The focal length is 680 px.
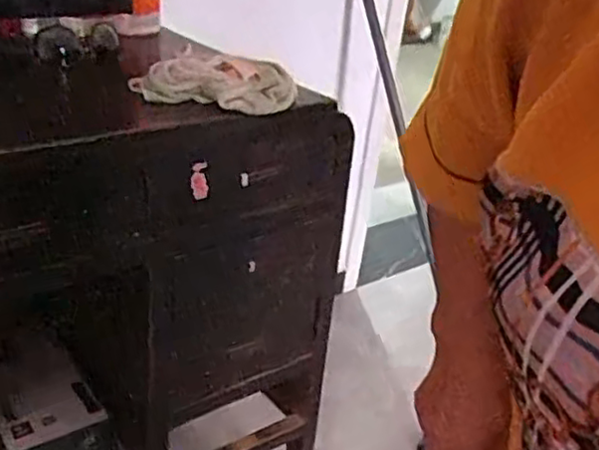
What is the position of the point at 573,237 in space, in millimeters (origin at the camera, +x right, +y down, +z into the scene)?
(93, 4, 237)

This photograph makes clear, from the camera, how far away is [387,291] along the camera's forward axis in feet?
7.036

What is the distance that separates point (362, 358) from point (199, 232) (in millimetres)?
928

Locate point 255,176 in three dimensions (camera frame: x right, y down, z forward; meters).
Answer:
(-0.064, -0.068, 0.972)

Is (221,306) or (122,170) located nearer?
(122,170)

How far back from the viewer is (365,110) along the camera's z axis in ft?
6.224

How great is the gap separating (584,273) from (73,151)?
26.48 inches

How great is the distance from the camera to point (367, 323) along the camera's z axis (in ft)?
6.350

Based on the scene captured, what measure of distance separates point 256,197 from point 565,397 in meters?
0.765

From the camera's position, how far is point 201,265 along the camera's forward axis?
1.004 m

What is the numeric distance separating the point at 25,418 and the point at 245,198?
1.635ft

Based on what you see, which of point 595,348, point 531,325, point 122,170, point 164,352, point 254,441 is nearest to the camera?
point 595,348

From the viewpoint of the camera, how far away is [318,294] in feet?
3.841

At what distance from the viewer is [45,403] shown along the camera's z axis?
1.067 metres

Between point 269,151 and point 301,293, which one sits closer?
point 269,151

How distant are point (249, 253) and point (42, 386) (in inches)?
15.44

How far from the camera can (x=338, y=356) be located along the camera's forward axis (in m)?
1.769

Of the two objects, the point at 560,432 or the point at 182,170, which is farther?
the point at 182,170

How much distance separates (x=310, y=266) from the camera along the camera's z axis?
1.125m

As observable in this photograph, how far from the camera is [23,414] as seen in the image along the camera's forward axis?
1.055 metres

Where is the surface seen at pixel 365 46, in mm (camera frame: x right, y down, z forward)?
(163, -445, 1735)

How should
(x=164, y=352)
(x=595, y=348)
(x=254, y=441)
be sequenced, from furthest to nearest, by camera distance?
(x=254, y=441), (x=164, y=352), (x=595, y=348)

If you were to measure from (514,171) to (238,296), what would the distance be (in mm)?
847
